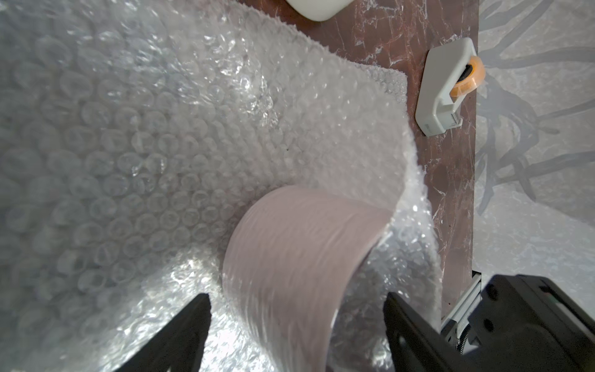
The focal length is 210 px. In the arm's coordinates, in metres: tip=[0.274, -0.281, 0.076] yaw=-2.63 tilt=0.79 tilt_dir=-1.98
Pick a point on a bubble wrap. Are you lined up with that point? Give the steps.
Bubble wrap: at (172, 107)
Where the gripper would land if lowered vertically: (240, 261)
Gap right in the picture ≈ -0.040 m
Gap up in the picture ≈ 0.091 m
Picture right, in the arm's axes = (cos(yaw), sin(yaw)) = (cos(-2.63), sin(-2.63)) = (-0.872, -0.490)
Picture up, in the arm's axes = (-sin(yaw), cos(yaw)) = (0.490, -0.872)
Move = gap right × picture right + gap up × picture up = -0.040 × (-0.872, -0.490) + 0.091 × (0.490, -0.872) = (0.079, -0.060) m
Target = tip + move = (0.274, -0.281) + (0.079, -0.060) = (0.353, -0.341) m
Distance to move = √(0.079² + (-0.060)²) = 0.099 m
Lined up (within 0.02 m)? 0.099 ≥ 0.02, so no
